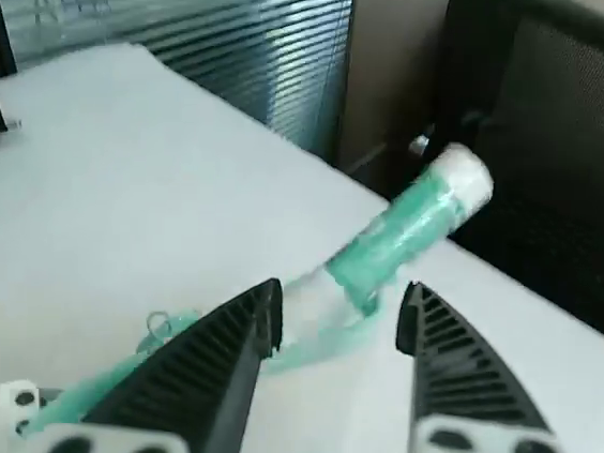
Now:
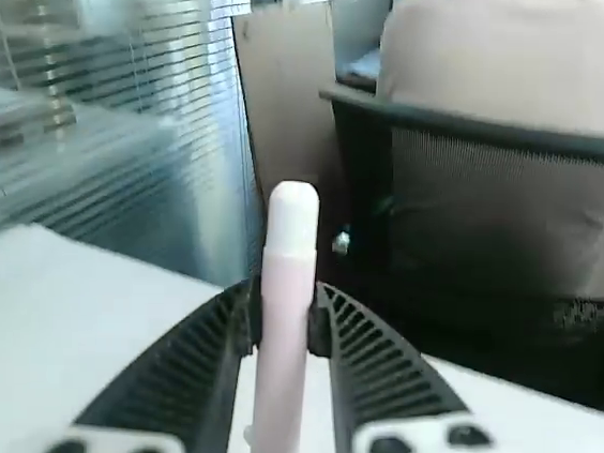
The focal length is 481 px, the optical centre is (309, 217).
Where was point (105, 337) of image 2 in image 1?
[202, 162]
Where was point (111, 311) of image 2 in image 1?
[209, 140]
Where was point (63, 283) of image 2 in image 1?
[166, 105]
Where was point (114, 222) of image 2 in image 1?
[207, 65]
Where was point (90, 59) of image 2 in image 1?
out of view
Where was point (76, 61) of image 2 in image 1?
out of view
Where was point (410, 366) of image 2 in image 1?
on the gripper
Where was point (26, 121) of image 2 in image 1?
out of view
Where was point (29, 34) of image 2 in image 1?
out of view
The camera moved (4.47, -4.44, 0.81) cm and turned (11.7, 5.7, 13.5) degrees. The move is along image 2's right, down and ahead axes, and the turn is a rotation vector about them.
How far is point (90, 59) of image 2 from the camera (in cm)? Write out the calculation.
Same point in image 1: out of view, so can't triangulate
Depth ≈ 78.0 cm
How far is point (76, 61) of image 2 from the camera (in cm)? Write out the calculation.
Same point in image 1: out of view, so can't triangulate
Depth ≈ 76.0 cm
